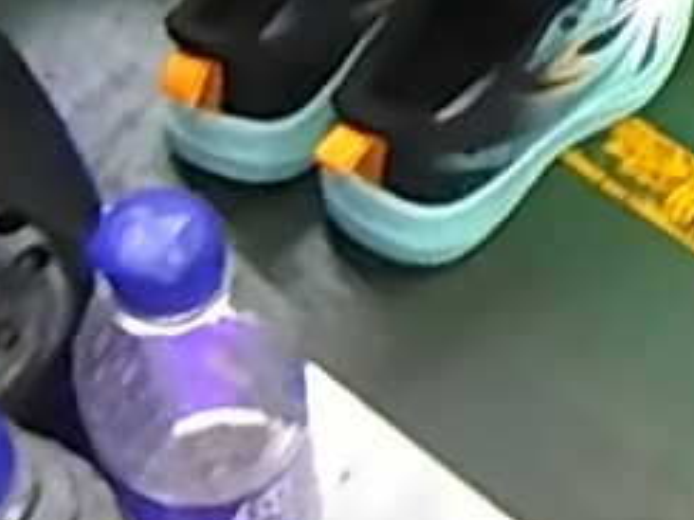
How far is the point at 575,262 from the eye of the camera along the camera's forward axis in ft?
2.286

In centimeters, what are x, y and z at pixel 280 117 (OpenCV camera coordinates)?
(-2.7, -5.9, 68.1)

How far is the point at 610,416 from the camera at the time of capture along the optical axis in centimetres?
66.0

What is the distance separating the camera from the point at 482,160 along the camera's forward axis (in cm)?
65.2

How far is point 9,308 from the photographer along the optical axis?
1.670ft

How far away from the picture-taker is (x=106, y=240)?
40.3cm

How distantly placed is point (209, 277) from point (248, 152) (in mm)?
287

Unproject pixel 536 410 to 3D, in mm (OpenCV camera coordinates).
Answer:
(77, 61, 664)

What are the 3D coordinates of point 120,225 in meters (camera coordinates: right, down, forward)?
(-0.054, -0.009, 0.402)

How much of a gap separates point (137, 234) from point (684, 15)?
397 millimetres

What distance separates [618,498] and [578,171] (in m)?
0.150

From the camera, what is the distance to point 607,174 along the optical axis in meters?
0.709

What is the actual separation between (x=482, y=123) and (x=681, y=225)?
113 millimetres

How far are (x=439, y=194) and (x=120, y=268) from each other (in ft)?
0.899

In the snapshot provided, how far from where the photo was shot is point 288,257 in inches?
27.71

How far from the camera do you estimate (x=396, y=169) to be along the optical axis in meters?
0.639

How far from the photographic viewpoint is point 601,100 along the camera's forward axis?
69.3cm
